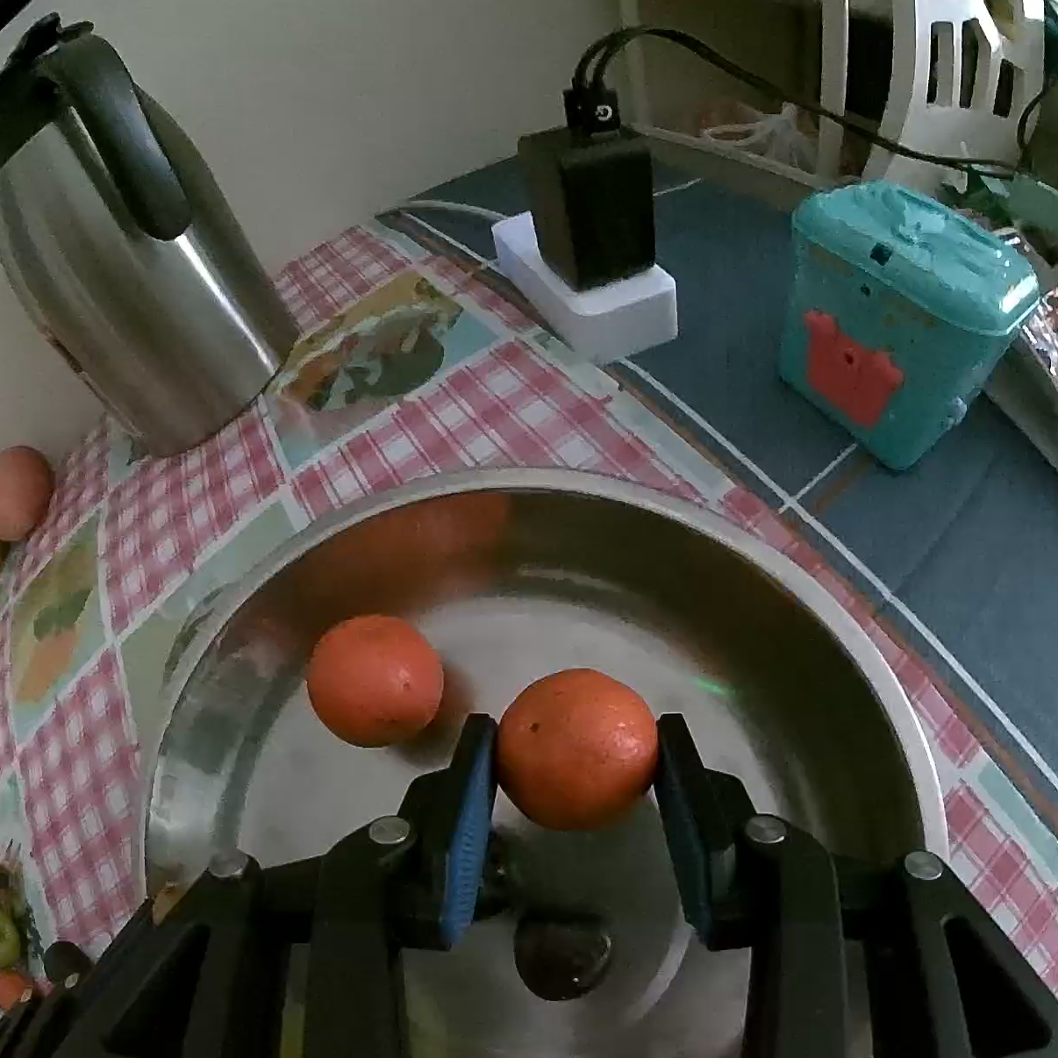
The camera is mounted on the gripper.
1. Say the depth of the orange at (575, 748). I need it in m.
About 0.102 m
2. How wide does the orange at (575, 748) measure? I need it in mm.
About 33 mm
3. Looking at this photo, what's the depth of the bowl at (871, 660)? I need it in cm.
About 11.5 cm
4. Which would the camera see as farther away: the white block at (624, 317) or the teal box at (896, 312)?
The white block
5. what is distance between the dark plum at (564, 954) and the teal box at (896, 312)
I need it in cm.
About 19.8 cm
